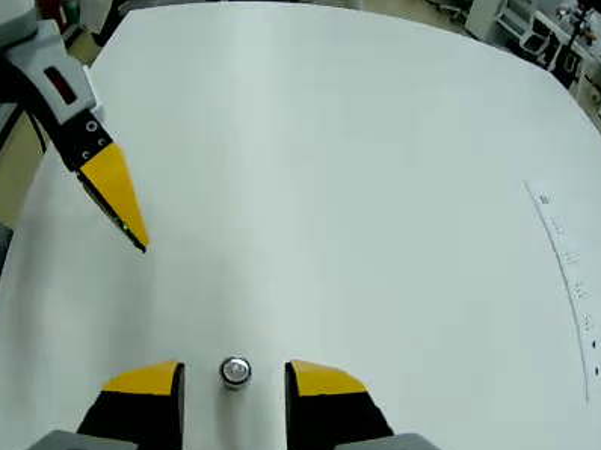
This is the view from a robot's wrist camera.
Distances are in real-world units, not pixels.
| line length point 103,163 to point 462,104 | 47 centimetres |
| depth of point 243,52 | 39 centimetres |
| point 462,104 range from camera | 41 centimetres |
